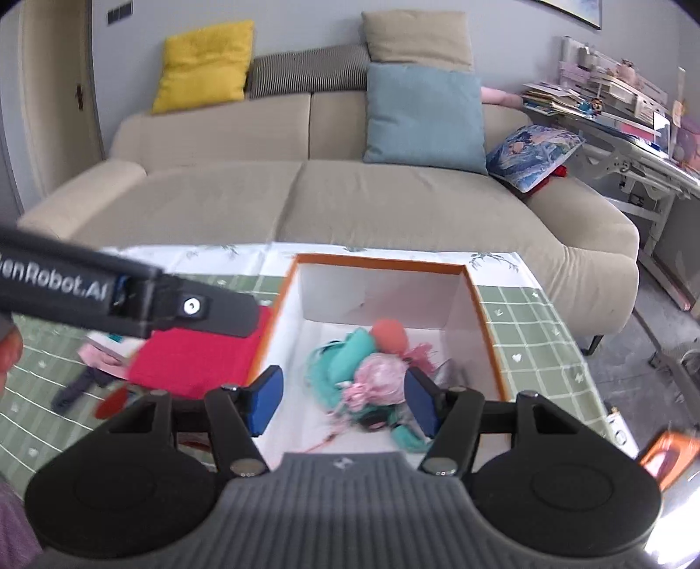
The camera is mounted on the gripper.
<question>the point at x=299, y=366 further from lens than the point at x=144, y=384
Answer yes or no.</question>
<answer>yes</answer>
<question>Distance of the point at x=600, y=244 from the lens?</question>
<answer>It's about 0.687 m away.</answer>
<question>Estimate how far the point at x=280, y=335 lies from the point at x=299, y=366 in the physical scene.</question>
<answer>0.077 m or so.</answer>
